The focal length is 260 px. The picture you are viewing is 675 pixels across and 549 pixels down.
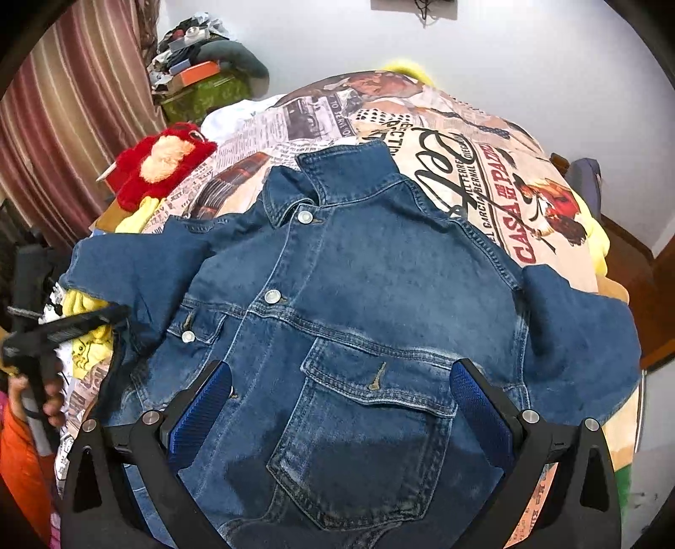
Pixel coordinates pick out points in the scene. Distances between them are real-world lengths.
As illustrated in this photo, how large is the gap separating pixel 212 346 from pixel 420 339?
0.20 meters

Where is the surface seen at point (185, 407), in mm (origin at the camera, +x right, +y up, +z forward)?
(-54, -43, 71)

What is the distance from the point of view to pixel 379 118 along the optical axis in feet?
1.52

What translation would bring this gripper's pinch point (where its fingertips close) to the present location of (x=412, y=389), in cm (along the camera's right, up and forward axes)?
(5.4, -4.3, 5.2)

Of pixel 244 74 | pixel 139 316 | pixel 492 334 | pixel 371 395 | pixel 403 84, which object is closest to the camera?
pixel 371 395

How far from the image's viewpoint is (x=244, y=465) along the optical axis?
14.4 cm

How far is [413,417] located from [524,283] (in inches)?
6.46

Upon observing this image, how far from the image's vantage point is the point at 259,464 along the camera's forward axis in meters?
0.14

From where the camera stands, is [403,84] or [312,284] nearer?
[312,284]

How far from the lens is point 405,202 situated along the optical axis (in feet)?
0.88

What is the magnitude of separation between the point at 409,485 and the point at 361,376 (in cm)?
9.6

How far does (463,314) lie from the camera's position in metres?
0.22

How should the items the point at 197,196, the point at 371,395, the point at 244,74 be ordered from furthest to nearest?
the point at 244,74 → the point at 197,196 → the point at 371,395

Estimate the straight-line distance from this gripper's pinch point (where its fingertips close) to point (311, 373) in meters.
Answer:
0.09

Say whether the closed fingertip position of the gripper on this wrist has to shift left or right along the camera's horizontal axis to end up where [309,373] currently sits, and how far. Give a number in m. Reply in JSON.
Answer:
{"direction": "left", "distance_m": 0.027}

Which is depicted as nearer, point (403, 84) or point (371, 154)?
point (371, 154)

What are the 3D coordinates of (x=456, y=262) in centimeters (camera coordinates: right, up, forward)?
(12.0, 2.2, 24.8)

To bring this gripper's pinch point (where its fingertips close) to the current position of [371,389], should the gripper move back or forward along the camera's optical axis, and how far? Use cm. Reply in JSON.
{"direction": "forward", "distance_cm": 6.0}

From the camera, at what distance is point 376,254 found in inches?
10.24

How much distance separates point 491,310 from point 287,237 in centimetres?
23.0

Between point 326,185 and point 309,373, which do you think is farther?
point 326,185

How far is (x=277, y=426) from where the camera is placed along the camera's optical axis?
173 mm

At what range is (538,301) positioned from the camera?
0.19 metres

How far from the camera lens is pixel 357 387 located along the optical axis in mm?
193

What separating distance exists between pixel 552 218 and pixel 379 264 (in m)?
0.30

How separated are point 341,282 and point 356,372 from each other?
89 millimetres

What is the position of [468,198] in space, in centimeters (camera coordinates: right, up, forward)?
(16.1, 10.8, 28.6)
